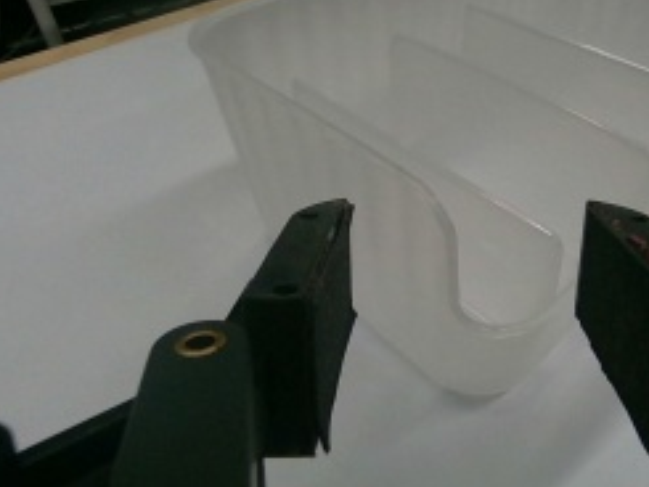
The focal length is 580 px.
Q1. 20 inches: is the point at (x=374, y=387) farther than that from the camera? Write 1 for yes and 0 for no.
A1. 0

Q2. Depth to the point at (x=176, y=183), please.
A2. around 11.4 inches

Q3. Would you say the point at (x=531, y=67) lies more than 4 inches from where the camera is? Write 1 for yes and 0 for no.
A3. 1

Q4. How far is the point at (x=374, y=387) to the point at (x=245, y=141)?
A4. around 3.8 inches

